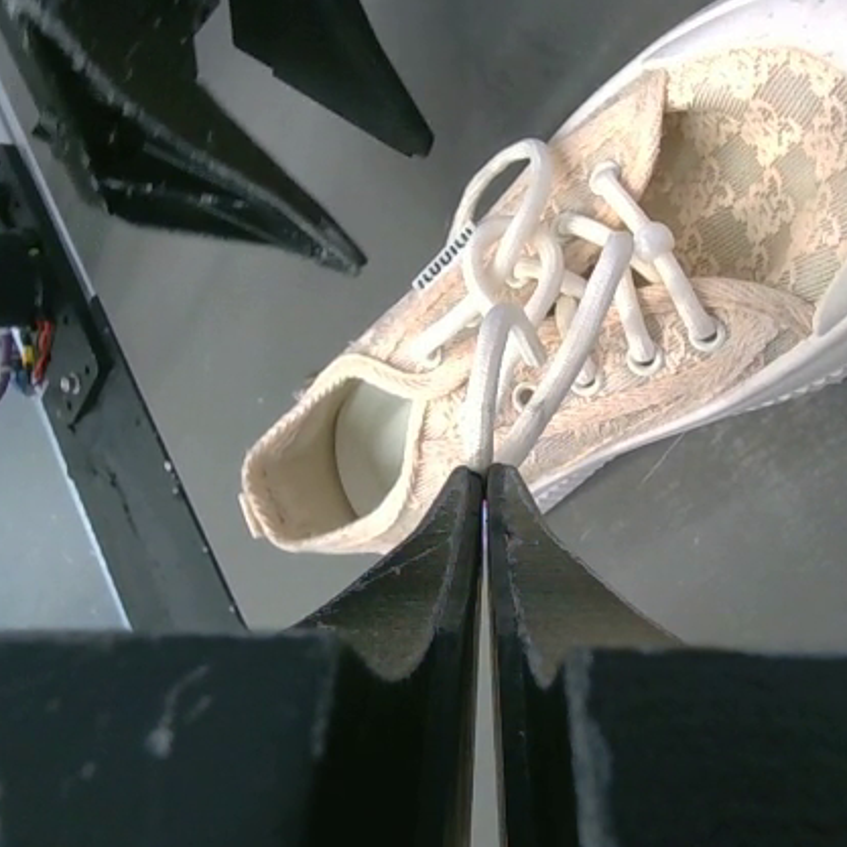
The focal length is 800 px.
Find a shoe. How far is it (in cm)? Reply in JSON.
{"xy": [823, 165], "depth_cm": 17.1}
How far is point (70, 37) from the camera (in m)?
0.171
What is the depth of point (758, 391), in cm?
18.9
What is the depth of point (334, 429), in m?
0.280
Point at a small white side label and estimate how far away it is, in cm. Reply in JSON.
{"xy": [421, 283], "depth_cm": 22.6}
